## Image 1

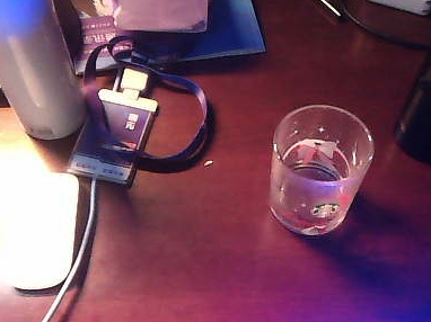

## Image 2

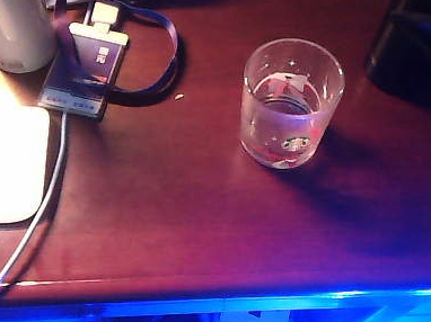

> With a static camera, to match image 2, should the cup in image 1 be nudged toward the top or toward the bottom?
Toward the top
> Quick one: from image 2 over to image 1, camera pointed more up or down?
Up
